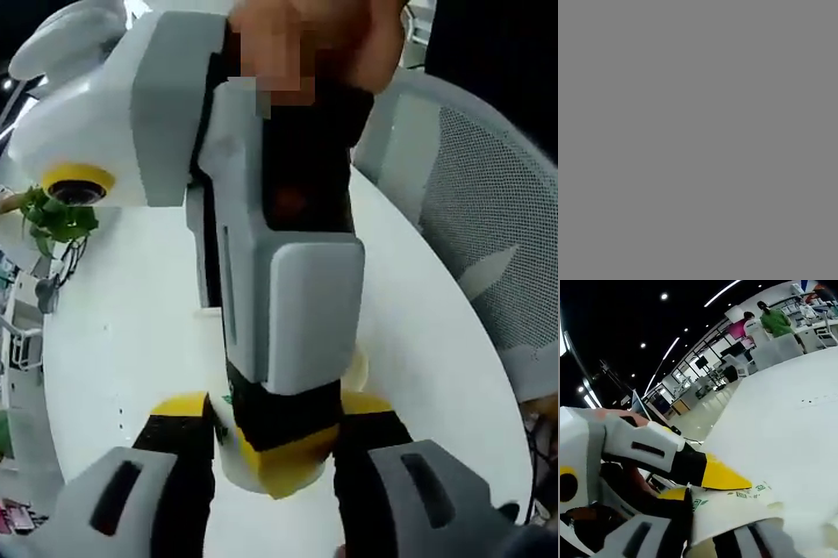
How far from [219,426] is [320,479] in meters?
0.236

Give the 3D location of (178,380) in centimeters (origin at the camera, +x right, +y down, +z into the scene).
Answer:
(-15.5, 15.9, 33.7)

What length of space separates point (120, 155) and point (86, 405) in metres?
0.653

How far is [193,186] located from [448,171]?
14.02 inches

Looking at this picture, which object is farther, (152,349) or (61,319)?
(61,319)

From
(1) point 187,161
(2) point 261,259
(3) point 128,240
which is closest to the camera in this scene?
(2) point 261,259

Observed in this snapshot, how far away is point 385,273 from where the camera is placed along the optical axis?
0.284 meters

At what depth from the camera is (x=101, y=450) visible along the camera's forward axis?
34.5cm

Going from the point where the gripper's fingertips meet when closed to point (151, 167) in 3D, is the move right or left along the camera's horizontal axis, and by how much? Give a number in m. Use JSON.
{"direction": "left", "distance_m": 0.034}

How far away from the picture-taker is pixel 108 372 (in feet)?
1.334

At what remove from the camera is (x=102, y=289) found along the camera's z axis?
51.1cm

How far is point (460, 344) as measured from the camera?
22.0 cm

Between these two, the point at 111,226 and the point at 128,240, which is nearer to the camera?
the point at 128,240

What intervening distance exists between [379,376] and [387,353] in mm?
27

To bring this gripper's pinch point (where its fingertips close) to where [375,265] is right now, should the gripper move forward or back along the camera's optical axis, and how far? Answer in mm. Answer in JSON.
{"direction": "forward", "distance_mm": 169}

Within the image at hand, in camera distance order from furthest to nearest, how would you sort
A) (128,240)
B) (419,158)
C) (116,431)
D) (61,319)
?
(61,319), (128,240), (116,431), (419,158)

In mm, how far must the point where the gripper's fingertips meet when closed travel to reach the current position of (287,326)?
86

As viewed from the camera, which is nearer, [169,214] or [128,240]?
[169,214]

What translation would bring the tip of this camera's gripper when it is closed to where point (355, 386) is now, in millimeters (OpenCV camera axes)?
(67, 31, 45)

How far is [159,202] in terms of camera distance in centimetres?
10.1

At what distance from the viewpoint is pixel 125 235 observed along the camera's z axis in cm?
54.7

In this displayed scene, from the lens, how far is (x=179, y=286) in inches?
15.83

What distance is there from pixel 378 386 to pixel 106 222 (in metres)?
0.812

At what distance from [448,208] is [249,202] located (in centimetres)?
39.9

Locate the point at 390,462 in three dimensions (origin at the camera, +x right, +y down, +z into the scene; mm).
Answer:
(33, 52, 50)

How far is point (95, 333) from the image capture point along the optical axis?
1.542 feet

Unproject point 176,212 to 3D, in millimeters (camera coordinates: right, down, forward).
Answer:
(-220, -144, 483)
